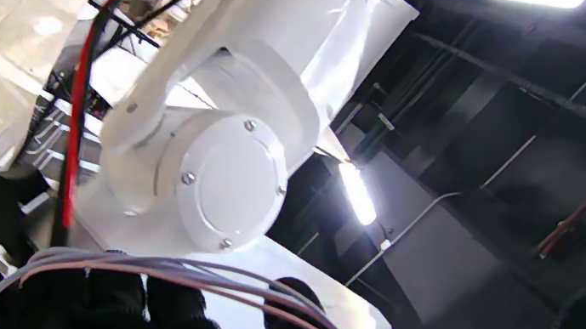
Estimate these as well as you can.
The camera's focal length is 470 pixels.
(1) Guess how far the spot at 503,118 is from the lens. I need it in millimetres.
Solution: approximately 3971 mm
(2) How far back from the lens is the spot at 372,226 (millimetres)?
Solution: approximately 4124 mm
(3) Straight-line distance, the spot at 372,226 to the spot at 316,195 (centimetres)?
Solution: approximately 111.6 cm
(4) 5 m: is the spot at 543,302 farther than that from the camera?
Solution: no
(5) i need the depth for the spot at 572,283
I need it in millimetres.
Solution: approximately 3086 mm
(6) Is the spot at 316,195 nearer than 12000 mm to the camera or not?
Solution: yes
